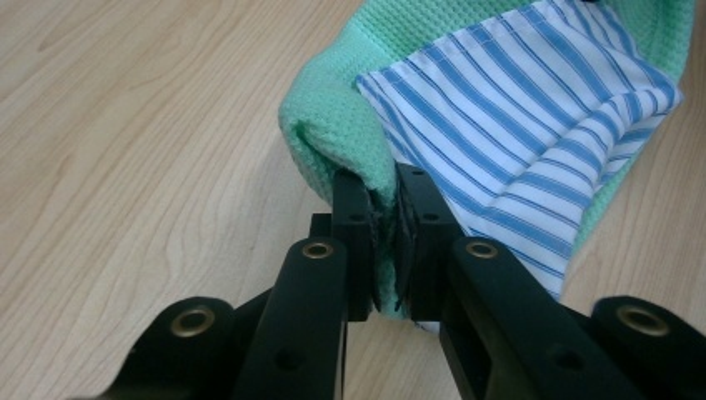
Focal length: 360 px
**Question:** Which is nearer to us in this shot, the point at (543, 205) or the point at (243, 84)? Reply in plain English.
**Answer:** Of the point at (243, 84) and the point at (543, 205), the one nearer the lens is the point at (543, 205).

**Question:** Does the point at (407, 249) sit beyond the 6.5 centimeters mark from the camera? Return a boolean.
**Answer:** true

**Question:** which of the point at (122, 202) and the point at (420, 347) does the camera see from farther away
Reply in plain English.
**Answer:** Between the point at (122, 202) and the point at (420, 347), the greater distance from the camera belongs to the point at (122, 202).

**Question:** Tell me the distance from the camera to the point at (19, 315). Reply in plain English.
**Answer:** Measured from the camera, the point at (19, 315) is 14.8 centimeters away.

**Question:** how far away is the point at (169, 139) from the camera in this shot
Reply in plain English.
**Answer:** The point at (169, 139) sits 17.6 centimeters from the camera.

